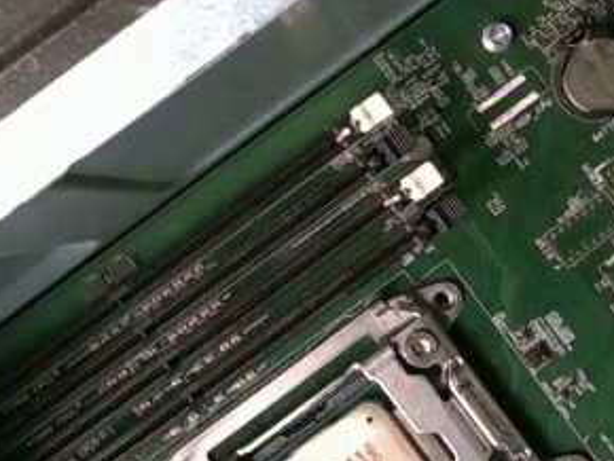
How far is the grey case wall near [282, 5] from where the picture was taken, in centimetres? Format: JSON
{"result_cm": 6.9}

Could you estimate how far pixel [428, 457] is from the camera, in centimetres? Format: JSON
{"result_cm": 21.4}

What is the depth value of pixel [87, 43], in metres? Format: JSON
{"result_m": 0.070}

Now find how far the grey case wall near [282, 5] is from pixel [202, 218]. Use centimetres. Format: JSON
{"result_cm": 15.2}

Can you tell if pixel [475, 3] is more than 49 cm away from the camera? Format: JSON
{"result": false}

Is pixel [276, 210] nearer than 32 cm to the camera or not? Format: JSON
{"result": true}

